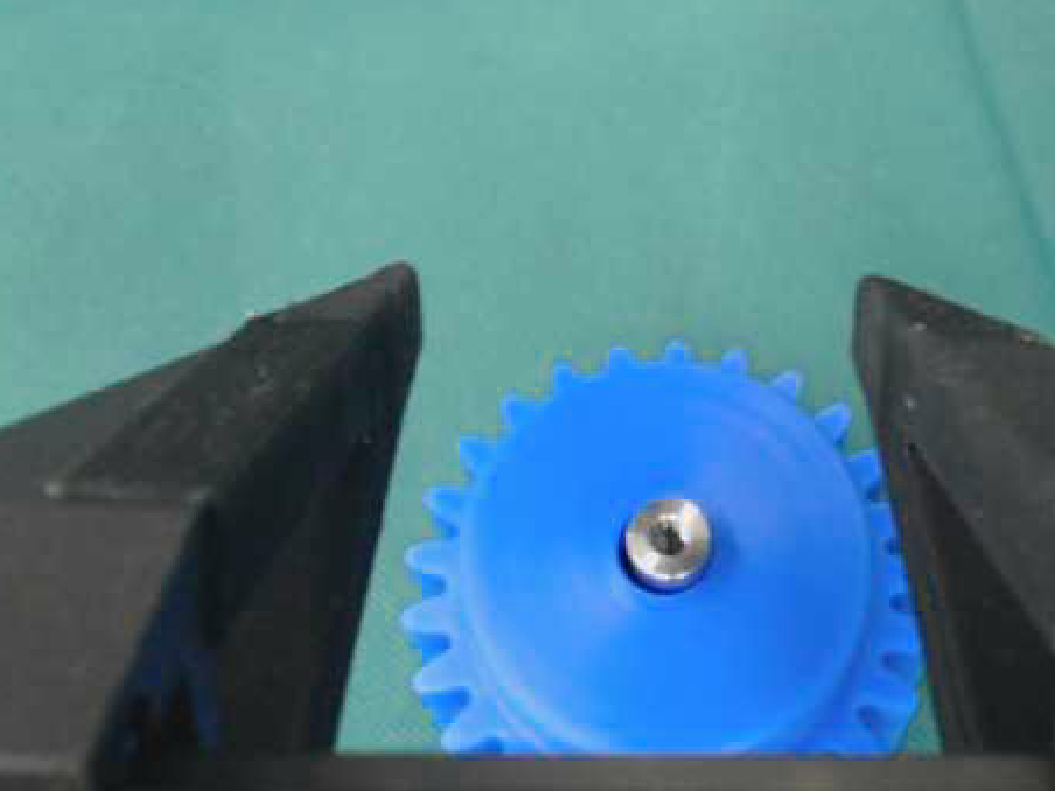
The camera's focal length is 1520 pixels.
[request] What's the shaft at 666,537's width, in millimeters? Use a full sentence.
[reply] The shaft at 666,537 measures 13mm across.
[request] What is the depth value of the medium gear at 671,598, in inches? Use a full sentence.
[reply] The camera is separated from the medium gear at 671,598 by 8.3in.
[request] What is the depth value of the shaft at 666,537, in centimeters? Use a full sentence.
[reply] Along the camera's viewing axis, the shaft at 666,537 is 21.3cm out.
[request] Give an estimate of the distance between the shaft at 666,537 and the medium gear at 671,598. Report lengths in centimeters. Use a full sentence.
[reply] The 3D distance between the shaft at 666,537 and the medium gear at 671,598 comes to 0.8cm.
